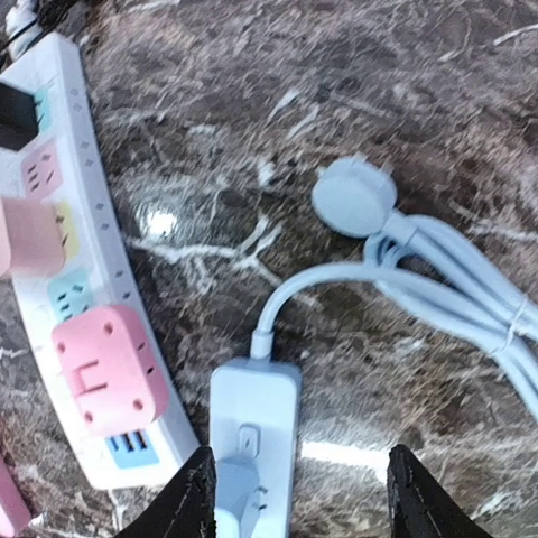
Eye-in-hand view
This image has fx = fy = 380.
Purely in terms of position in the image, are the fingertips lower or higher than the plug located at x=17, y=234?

The fingertips are lower in the image.

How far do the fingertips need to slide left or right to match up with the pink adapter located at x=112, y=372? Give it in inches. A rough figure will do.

Left: 4 inches.

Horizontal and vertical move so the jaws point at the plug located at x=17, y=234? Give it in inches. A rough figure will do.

Left: 6 inches / up: 1 inch.

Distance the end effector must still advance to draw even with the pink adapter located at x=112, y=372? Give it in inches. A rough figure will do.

Approximately 3 inches.

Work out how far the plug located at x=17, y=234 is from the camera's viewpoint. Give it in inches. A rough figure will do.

Approximately 6 inches.

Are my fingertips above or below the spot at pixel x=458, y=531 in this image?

The fingertips appear above the spot at pixel x=458, y=531 in the image.

